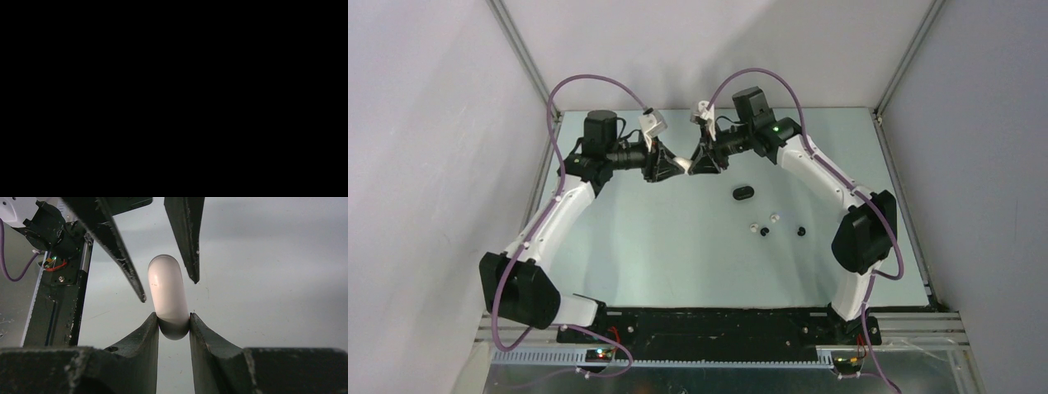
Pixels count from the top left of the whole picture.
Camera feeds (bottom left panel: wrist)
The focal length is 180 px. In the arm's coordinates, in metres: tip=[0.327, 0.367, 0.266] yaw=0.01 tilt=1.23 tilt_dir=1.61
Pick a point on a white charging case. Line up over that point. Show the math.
White charging case: at (168, 296)
Where the gripper would land: (175, 316)
Error right in the image ≈ -0.001 m
Error up in the image ≈ 0.006 m
Image right, in the arm's axes = (cos(yaw), sin(yaw)) = (cos(0.01), sin(0.01)) = (1.000, 0.010)
Image up, in the arm's axes = (-sin(yaw), cos(yaw)) = (-0.010, 1.000)
Move = error right · image right + error up · image up = -0.001 · (1.000, 0.010) + 0.006 · (-0.010, 1.000) = (-0.001, 0.006) m
New position = tip + move = (0.327, 0.367) + (-0.001, 0.006) = (0.326, 0.373) m
Distance to move = √((-0.001)² + 0.006²) = 0.006 m
Lined up before moving (within 0.02 m)? 0.006 < 0.02, so yes
